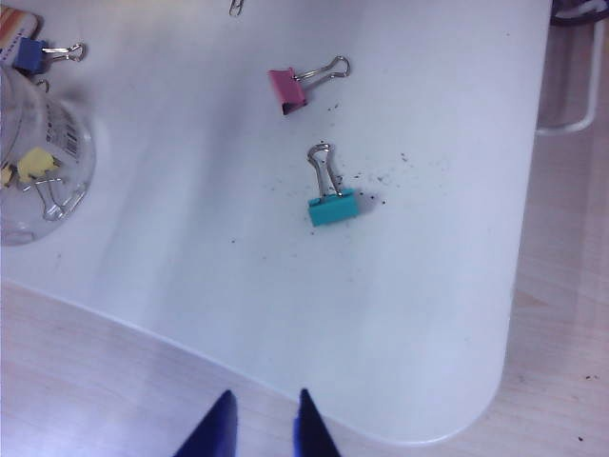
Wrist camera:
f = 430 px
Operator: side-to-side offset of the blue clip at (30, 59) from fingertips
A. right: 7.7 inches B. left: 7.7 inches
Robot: B.
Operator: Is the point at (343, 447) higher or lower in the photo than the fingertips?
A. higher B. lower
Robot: B.
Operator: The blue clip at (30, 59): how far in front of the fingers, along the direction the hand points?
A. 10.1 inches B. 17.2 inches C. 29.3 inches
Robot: A.
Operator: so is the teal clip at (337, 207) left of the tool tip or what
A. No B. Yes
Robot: A.
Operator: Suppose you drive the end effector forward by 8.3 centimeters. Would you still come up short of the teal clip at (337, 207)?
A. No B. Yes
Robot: B.
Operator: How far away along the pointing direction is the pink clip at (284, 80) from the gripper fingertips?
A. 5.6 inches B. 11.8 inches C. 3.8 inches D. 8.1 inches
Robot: D.
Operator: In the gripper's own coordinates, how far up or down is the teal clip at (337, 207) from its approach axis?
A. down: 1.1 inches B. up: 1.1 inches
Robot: A.
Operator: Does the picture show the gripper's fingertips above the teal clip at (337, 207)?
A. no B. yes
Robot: A.
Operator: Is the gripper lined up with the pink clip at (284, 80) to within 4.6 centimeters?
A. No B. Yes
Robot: B.
